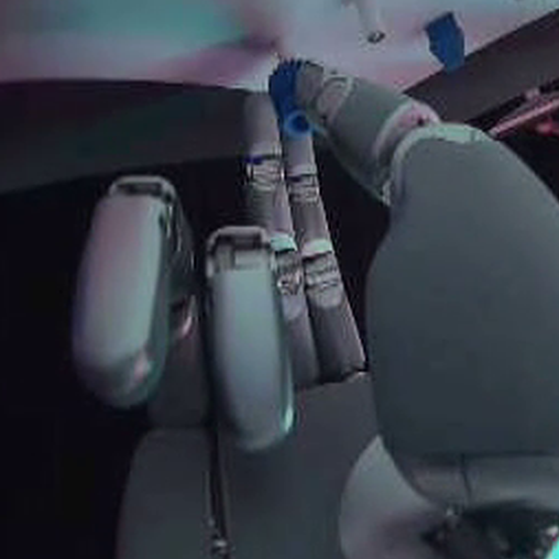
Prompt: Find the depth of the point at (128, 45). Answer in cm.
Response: 9.3 centimeters.

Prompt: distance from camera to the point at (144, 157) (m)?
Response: 0.206 meters.

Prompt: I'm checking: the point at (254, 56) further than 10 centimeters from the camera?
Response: Yes.

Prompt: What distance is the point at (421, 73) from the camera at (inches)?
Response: 7.7 inches.

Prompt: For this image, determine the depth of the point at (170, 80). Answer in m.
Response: 0.125 meters.

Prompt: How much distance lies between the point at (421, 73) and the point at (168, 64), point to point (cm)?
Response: 19.3 centimeters.

